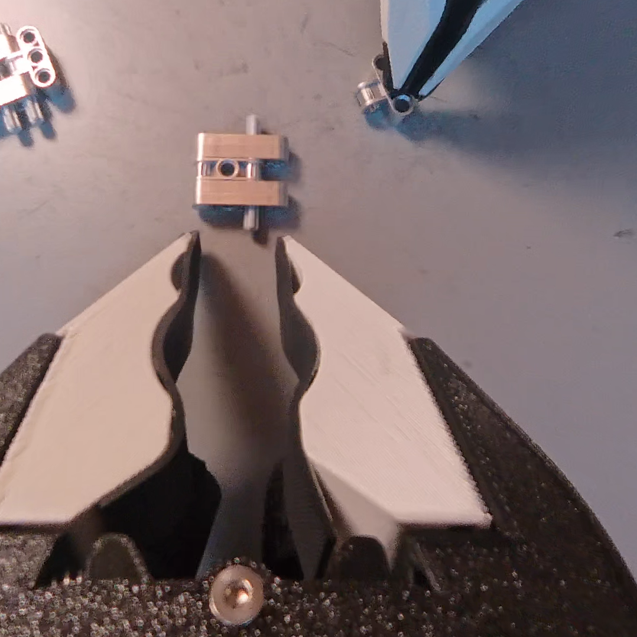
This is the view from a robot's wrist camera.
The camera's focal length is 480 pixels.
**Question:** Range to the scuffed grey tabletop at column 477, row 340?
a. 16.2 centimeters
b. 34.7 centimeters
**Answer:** a. 16.2 centimeters

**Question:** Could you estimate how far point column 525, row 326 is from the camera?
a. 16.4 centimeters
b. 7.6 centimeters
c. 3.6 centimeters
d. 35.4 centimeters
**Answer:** a. 16.4 centimeters

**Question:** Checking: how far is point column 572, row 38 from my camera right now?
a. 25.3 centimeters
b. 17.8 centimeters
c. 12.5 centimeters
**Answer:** b. 17.8 centimeters

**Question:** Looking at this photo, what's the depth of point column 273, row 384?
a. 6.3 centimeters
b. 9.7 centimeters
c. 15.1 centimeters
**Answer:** c. 15.1 centimeters

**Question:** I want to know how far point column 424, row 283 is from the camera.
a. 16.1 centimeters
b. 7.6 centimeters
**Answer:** a. 16.1 centimeters

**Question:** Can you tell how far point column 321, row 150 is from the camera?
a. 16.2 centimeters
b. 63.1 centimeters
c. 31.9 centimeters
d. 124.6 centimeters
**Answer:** a. 16.2 centimeters

